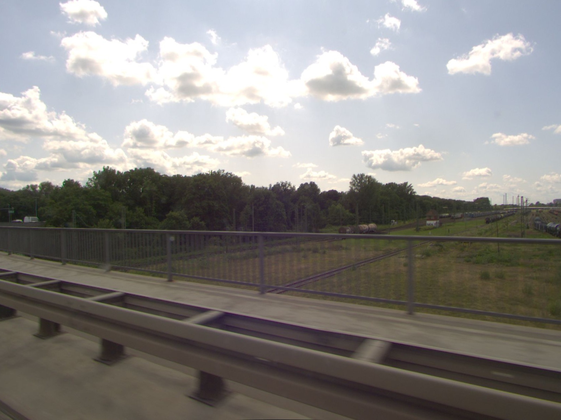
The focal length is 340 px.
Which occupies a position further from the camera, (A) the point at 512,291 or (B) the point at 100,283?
(A) the point at 512,291

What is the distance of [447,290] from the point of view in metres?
42.0

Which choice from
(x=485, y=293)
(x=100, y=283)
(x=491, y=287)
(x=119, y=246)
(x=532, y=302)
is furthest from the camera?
(x=491, y=287)

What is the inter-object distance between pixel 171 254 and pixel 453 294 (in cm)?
4039

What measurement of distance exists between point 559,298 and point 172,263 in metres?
45.4

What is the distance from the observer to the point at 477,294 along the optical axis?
39.8 meters

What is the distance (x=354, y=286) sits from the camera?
4406 centimetres

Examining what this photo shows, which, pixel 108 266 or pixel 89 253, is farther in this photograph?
pixel 89 253

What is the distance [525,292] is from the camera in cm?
3960

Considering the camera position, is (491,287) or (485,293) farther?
(491,287)

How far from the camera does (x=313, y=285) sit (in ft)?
150

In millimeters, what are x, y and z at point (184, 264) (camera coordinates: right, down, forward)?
(-1876, 1021, 6676)

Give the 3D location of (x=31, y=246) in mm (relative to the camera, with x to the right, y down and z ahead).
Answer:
(-8136, 1147, 11163)

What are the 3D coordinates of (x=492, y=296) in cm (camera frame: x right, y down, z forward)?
(2348, 929, 3822)

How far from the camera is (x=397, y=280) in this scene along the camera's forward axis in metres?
48.6

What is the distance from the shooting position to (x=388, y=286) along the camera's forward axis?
44.6 m

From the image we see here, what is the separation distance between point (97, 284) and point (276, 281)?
42.5m

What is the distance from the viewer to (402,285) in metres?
44.7

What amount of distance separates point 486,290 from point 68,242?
45020 mm

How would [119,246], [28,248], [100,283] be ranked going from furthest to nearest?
[28,248] > [119,246] > [100,283]

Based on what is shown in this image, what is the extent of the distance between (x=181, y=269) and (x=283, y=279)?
44.0 metres

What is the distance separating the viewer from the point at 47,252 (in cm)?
1045

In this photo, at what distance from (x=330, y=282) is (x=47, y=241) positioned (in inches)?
1579
